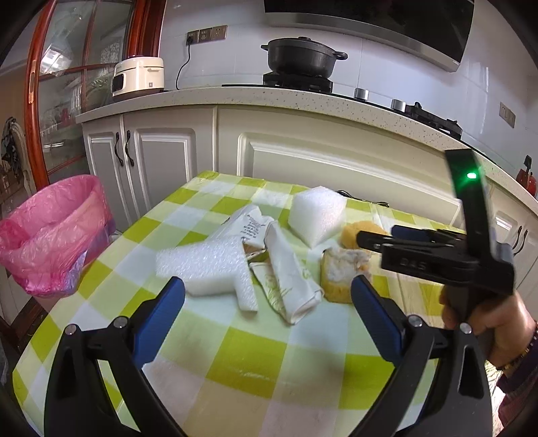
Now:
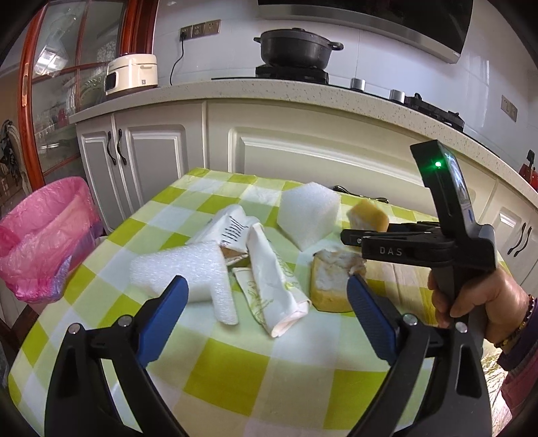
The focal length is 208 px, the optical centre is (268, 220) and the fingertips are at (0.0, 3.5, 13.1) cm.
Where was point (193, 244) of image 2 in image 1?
[217, 239]
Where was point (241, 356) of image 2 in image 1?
[260, 343]
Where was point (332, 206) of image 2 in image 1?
[338, 208]
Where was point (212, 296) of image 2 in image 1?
[235, 286]
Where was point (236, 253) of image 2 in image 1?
[254, 249]
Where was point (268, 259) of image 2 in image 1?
[287, 253]
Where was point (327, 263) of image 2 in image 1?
[336, 258]
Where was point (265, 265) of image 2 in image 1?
[284, 258]
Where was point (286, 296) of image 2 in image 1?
[304, 284]
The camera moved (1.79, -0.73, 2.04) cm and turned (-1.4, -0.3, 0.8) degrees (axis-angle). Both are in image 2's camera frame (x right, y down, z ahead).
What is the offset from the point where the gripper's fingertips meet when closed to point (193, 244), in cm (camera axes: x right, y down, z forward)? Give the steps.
Same point in image 1: (217, 239)
Lens distortion: too large to triangulate
Depth ~ 16.1 cm
Right of the camera ~ -6.1 cm
Down from the camera ~ 1.9 cm
From the fingertips = (right, down, depth) - fingertips = (-6.1, 1.9, 16.1) - (0.0, 3.5, 13.1) = (-6.1, -1.6, 3.0) cm
Between the fingers? no
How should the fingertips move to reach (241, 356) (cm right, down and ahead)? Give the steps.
Same point in image 1: (260, 343)
Lens distortion: too large to triangulate
Depth ~ 14.2 cm
Right of the camera ~ -2.2 cm
Down from the camera ~ 11.1 cm
From the fingertips = (right, down, depth) - fingertips = (-2.2, 11.1, 14.2) - (0.0, 3.5, 13.1) = (-2.2, 7.6, 1.1) cm
Between the fingers? no
